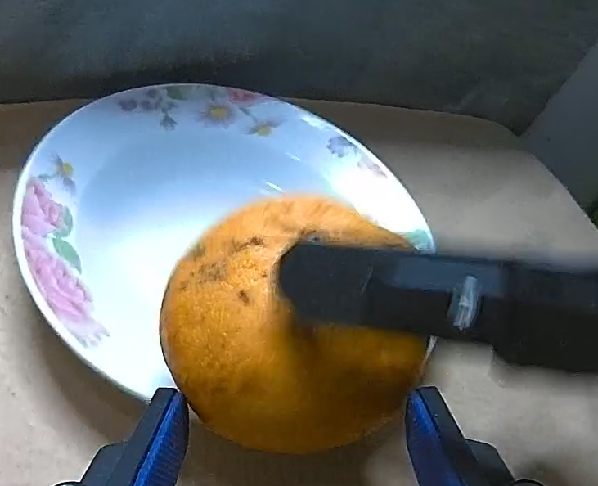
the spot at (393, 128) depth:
32.8 cm.
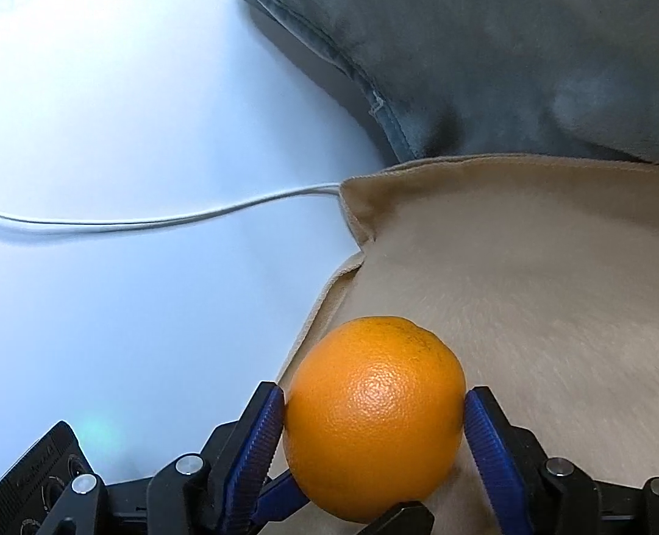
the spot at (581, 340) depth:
12.5 cm.
